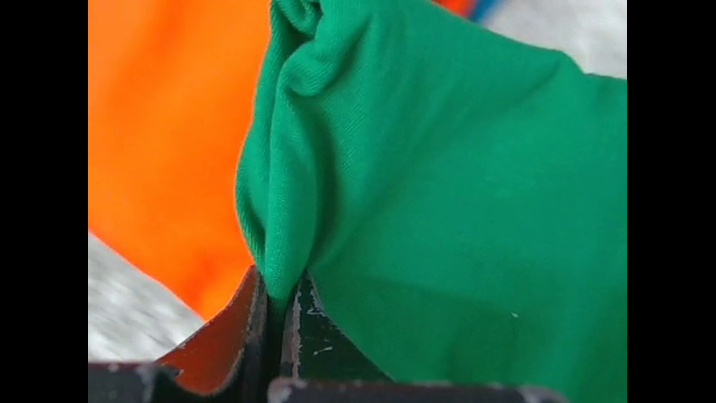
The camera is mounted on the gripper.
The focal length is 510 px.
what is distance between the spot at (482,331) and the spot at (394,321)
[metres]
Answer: approx 0.030 m
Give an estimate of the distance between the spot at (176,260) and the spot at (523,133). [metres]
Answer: About 0.138 m, straight-line.
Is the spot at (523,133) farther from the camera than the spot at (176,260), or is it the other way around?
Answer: Probably the spot at (176,260).
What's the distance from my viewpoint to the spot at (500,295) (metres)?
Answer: Its depth is about 0.164 m.
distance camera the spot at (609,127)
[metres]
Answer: Looks like 0.166 m.
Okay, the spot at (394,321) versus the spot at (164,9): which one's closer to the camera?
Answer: The spot at (394,321) is the nearer one.
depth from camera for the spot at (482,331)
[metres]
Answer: Approximately 0.163 m.
